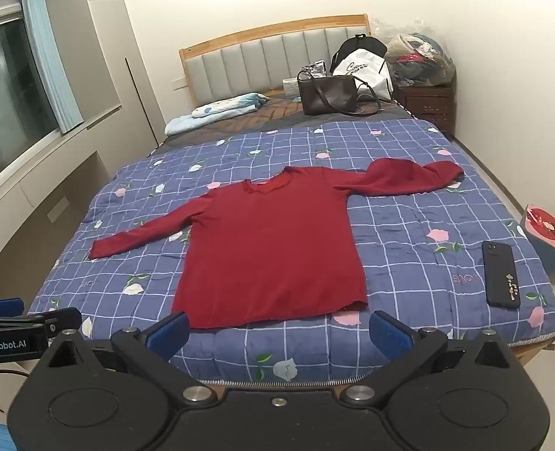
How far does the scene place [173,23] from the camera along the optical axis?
1838 mm

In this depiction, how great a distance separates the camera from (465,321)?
0.376 m

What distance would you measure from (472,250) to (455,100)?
199.3 cm

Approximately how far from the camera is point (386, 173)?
0.709 metres

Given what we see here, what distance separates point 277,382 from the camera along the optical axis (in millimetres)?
435

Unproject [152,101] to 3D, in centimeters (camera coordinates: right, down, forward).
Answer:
(-116.5, -118.3, 222.6)

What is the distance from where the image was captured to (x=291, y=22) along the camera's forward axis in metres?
1.679

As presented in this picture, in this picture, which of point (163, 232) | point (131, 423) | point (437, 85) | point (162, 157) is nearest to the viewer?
point (131, 423)

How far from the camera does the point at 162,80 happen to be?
219.2 cm

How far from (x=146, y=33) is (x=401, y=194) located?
2.580 meters

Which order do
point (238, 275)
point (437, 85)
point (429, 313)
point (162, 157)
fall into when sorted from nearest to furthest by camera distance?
1. point (429, 313)
2. point (238, 275)
3. point (162, 157)
4. point (437, 85)

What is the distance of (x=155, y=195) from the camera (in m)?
0.970

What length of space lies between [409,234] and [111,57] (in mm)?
2375

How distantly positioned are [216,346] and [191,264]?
8.76 inches

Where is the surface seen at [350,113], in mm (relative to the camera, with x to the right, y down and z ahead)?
(363, -570, 1283)

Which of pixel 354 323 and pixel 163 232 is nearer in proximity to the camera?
pixel 354 323

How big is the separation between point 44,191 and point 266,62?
173.6cm

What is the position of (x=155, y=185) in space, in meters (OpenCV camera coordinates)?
(-0.480, -0.164, 1.019)

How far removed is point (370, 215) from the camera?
2.075 feet

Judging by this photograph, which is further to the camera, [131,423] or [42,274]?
[42,274]

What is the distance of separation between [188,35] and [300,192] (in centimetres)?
212.5

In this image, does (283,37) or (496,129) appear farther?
(283,37)

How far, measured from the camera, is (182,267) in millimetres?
631
